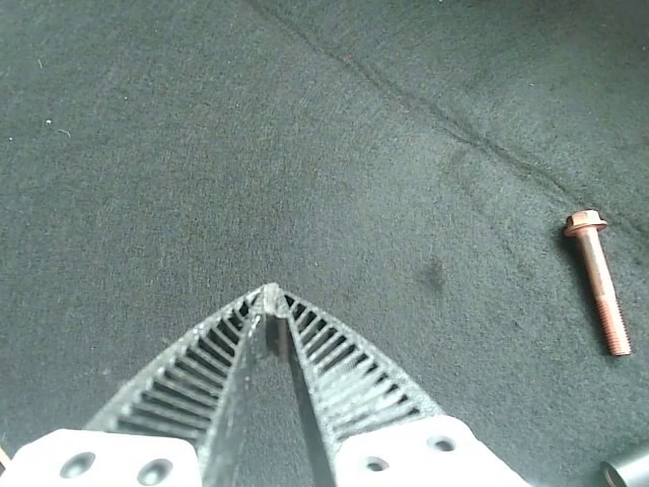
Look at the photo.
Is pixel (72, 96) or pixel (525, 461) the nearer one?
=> pixel (525, 461)
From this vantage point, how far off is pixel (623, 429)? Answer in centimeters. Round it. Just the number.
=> 21
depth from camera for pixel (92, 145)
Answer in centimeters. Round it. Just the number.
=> 30
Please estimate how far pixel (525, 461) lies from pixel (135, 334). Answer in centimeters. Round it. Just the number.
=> 20
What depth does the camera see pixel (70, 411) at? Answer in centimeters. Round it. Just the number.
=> 23
